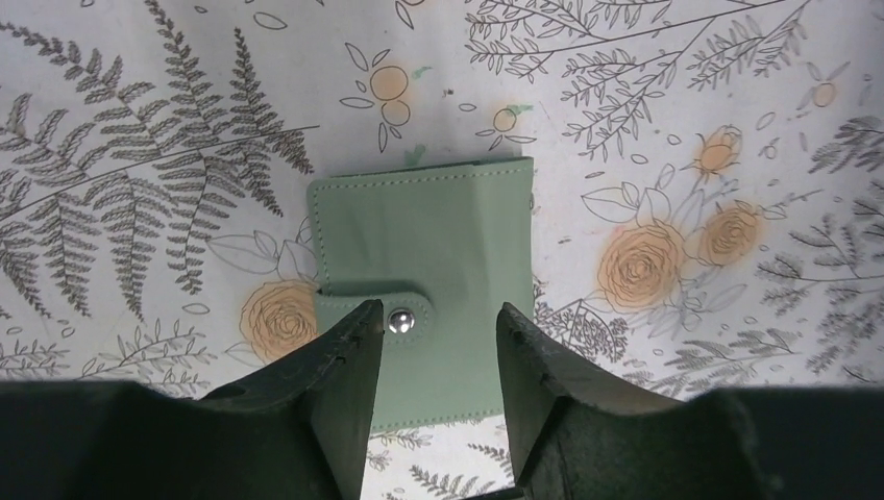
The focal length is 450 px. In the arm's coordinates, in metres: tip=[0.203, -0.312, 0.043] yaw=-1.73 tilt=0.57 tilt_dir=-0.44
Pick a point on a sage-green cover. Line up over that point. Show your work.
Sage-green cover: pixel (421, 231)
Spot straight below the gripper: (429, 290)
Error right in the picture ≈ -0.003 m
Error up in the picture ≈ 0.023 m
Picture right, in the arm's axes = (cos(yaw), sin(yaw)) = (cos(-1.73), sin(-1.73)) = (-0.159, -0.987)
Picture up, in the arm's axes = (-sin(yaw), cos(yaw)) = (0.987, -0.159)
Move = error right * picture right + error up * picture up = -0.003 * (-0.159, -0.987) + 0.023 * (0.987, -0.159) = (0.023, -0.001) m
New position = tip + move = (0.203, -0.312) + (0.023, -0.001) = (0.226, -0.313) m
Distance to move = sqrt(0.023^2 + (-0.001)^2) = 0.023 m
Already lined up (within 0.02 m)? 0.023 >= 0.02, so no
